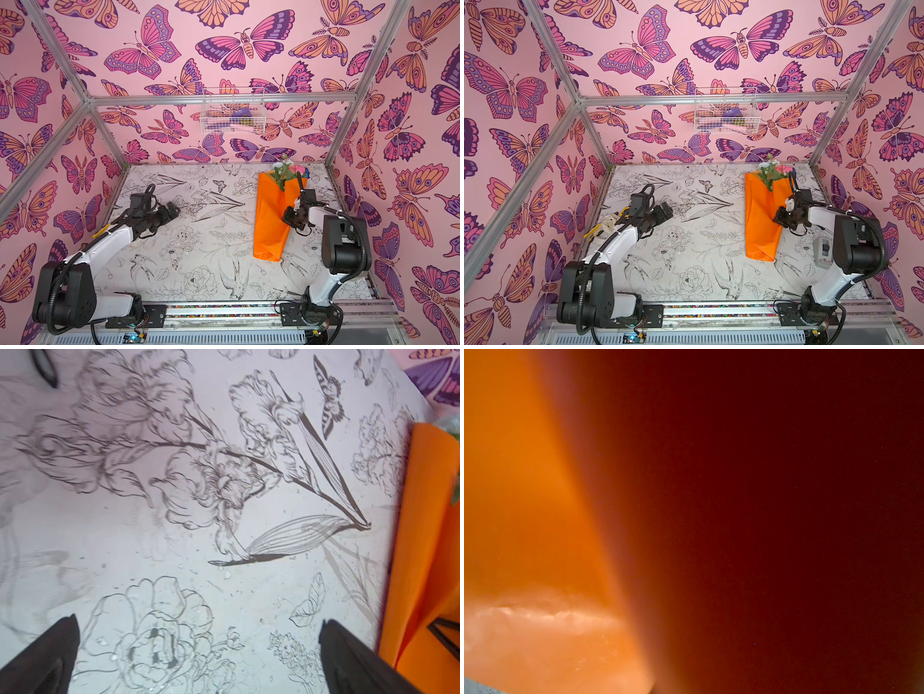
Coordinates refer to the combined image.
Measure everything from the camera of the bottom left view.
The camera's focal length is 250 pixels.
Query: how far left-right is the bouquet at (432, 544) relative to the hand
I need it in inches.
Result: right by 13.3 in
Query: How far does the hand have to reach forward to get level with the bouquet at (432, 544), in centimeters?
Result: approx. 21.7 cm
